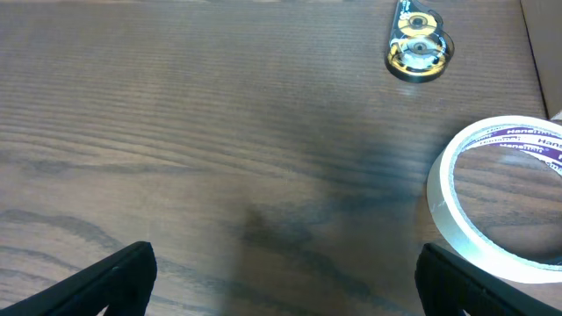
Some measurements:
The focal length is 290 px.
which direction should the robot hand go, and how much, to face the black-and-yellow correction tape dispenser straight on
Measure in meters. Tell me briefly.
Roughly 0.102 m to the right and 0.050 m up.
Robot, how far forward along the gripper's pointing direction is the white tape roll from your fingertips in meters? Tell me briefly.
Approx. 0.087 m.
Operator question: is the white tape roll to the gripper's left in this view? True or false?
False
